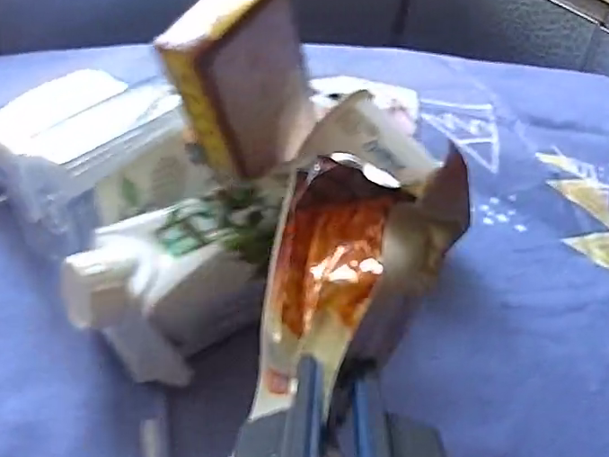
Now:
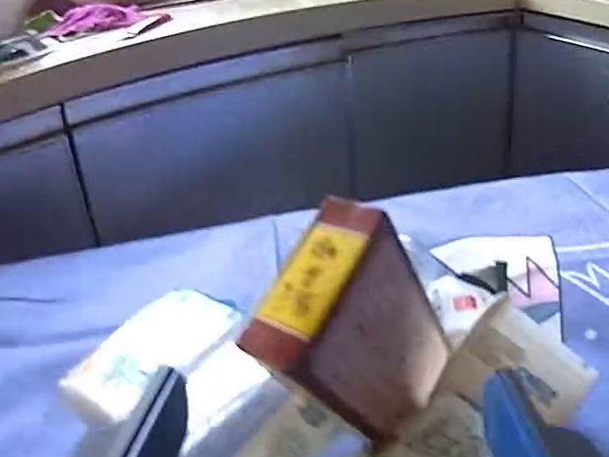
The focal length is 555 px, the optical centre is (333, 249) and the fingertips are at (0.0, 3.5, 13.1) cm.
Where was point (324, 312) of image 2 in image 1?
[229, 27]
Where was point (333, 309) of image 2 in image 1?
[236, 26]
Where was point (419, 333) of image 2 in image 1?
[295, 97]
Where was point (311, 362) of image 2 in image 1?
[211, 61]
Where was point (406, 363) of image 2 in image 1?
[280, 118]
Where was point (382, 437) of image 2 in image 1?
[251, 175]
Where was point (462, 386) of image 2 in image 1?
[324, 150]
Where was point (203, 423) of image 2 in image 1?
[99, 146]
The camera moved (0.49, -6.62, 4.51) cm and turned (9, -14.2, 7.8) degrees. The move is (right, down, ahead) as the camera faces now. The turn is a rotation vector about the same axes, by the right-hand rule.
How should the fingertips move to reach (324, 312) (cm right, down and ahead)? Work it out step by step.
Match in image 1: (229, 27)
Lens distortion: too large to triangulate
Depth by eye ~ 16.1 cm
Right of the camera = (x - centre x) * depth / focal length = (324 - 333) * 16.1 / 555 = -0.3 cm
Down from the camera = (y - centre y) * depth / focal length = (312 - 249) * 16.1 / 555 = 1.8 cm
Offset = (right, down, depth) - fingertips = (-0.3, 1.8, 16.1) - (0.0, 3.5, 13.1) = (-0.3, -1.7, 3.0) cm
Is that point where the fingertips would close? no
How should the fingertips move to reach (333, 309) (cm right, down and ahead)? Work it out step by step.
Match in image 1: (236, 26)
Lens distortion: too large to triangulate
Depth by eye ~ 16.3 cm
Right of the camera = (x - centre x) * depth / focal length = (333 - 333) * 16.3 / 555 = 0.0 cm
Down from the camera = (y - centre y) * depth / focal length = (309 - 249) * 16.3 / 555 = 1.8 cm
Offset = (right, down, depth) - fingertips = (0.0, 1.8, 16.3) - (0.0, 3.5, 13.1) = (0.0, -1.7, 3.2) cm
Is that point where the fingertips would close? no
